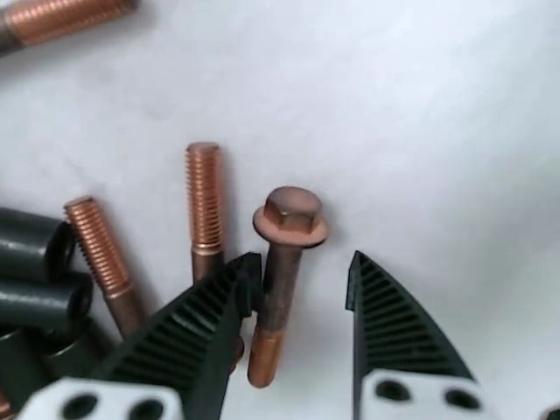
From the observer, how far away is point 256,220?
11.4cm

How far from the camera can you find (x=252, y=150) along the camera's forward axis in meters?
0.115

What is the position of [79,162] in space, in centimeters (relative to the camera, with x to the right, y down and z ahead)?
(-5.9, -1.4, 11.7)

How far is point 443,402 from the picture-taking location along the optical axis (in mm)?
71

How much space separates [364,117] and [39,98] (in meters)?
0.090

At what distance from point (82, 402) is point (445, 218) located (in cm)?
10.7

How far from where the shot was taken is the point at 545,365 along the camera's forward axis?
14.8cm

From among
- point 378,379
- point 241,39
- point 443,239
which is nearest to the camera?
point 378,379

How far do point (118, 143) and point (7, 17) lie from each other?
39 millimetres

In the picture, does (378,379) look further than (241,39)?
No

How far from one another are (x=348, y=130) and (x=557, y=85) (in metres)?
0.058

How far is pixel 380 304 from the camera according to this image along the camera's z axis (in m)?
0.103

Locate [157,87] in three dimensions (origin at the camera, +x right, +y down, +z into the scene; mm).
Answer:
(-34, -33, 108)

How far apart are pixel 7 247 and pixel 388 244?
11.0 cm

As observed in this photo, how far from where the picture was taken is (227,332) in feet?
0.343

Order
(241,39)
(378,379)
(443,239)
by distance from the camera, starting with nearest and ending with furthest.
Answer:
1. (378,379)
2. (241,39)
3. (443,239)

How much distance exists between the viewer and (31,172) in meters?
0.118

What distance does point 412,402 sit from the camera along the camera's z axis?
0.071 metres

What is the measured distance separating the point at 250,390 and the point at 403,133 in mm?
110

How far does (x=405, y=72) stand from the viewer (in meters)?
0.107

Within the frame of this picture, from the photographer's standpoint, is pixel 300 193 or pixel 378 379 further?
pixel 300 193

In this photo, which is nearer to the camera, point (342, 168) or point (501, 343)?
point (342, 168)

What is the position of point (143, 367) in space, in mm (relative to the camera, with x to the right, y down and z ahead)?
(-29, 34, 84)
